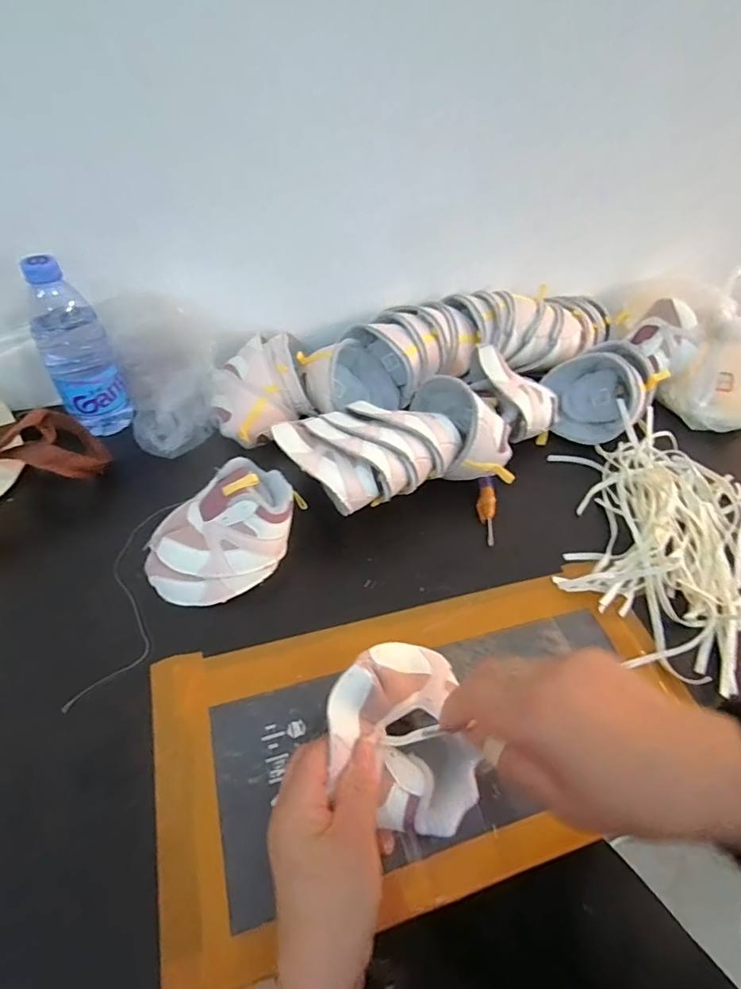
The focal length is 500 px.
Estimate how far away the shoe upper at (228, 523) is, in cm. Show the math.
Endpoints: (160, 598), (289, 482)
Physical size: about 16.1 cm
Size in pixels = sqrt((289 - 160)^2 + (598 - 482)^2) = 173 px
Distance = focal length * physical size / size in pixels = 500 * 16.1 / 173 = 46.5 cm
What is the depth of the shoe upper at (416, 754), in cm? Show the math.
Endpoints: (402, 642), (402, 833)
Physical size: about 13.5 cm
Size in pixels = 833 - 642 = 191 px
Distance = focal length * physical size / size in pixels = 500 * 13.5 / 191 = 35.3 cm
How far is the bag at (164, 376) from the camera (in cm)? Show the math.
Endpoints: (138, 295), (185, 454)
Physical size: about 18.9 cm
Size in pixels = sqrt((185 - 138)^2 + (454 - 295)^2) = 166 px
Distance = focal length * physical size / size in pixels = 500 * 18.9 / 166 = 56.9 cm
